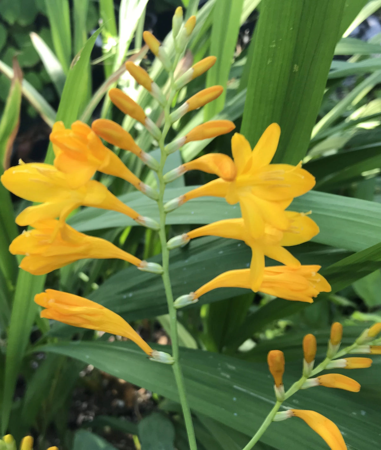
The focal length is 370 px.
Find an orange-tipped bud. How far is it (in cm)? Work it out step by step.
Location: (214, 165)
Endpoints: (182, 164), (236, 169)
Span in the image = sqrt((236 - 182)^2 + (169 - 164)^2) = 54 px
Actual span: about 1.7 cm
Distance = focal length * actual span / span in the image = 370 * 1.7 / 54 = 11.6 cm
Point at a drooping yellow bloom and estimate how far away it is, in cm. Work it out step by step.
Location: (258, 184)
Endpoints: (179, 197), (310, 174)
Span in the image = sqrt((310 - 179)^2 + (197 - 174)^2) = 133 px
Actual span: about 4.4 cm
Distance = focal length * actual span / span in the image = 370 * 4.4 / 133 = 12.2 cm
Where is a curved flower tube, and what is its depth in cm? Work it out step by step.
Location: (274, 283)
Endpoints: (180, 298), (327, 281)
Span in the image = sqrt((327 - 180)^2 + (298 - 281)^2) = 148 px
Actual span: about 5.4 cm
Distance = focal length * actual span / span in the image = 370 * 5.4 / 148 = 13.5 cm
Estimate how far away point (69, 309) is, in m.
0.135
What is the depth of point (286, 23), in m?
0.168
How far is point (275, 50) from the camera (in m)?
0.173
